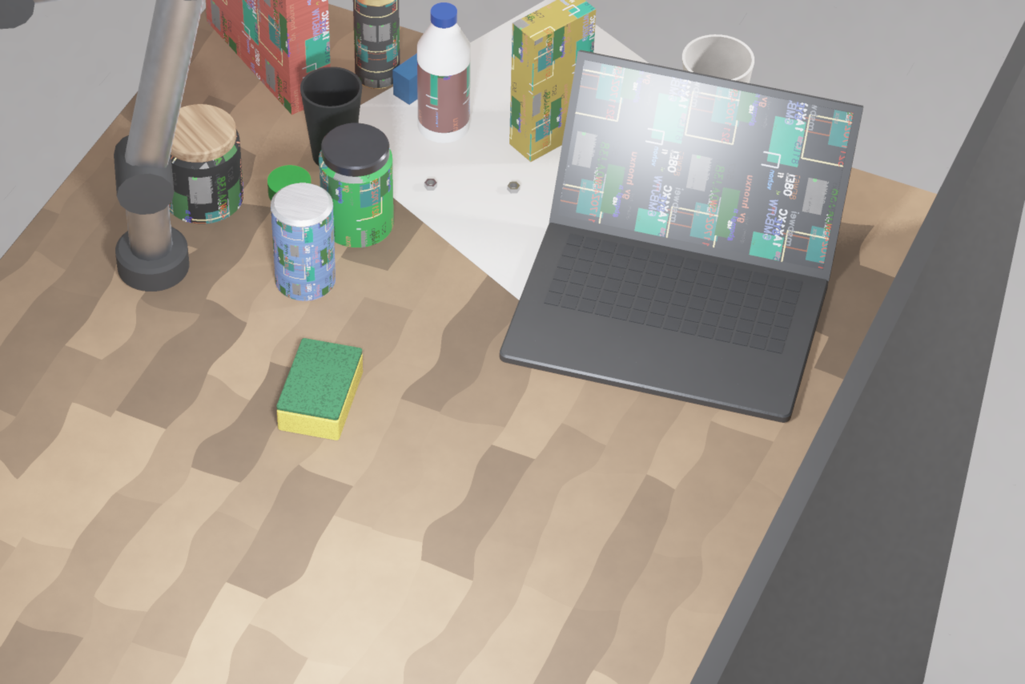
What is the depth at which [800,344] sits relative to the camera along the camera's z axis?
3.031m

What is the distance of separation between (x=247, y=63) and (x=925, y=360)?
0.946 metres

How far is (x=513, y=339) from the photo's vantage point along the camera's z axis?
9.932 feet

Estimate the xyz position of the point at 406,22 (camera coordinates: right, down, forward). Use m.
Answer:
(-0.178, -0.537, 4.758)

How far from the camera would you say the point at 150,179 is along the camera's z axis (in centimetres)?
296.6

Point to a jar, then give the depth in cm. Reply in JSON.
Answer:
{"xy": [206, 165], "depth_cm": 308.8}

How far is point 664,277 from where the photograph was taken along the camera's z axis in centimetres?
309.6

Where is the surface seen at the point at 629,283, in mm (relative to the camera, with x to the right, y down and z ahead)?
(128, -64, 3089)

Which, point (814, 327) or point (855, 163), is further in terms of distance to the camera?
point (855, 163)

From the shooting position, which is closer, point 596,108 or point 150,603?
point 150,603

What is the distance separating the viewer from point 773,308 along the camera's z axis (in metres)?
3.065

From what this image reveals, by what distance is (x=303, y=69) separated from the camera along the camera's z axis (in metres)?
3.244

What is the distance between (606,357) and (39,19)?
2028 millimetres

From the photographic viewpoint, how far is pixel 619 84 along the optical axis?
3.101 meters

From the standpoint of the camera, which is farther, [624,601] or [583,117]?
[583,117]

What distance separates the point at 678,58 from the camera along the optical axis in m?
4.710

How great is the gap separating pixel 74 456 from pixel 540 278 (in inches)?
21.51

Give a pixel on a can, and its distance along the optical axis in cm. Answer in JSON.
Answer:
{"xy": [303, 242], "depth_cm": 300.6}

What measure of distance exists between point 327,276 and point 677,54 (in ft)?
5.803
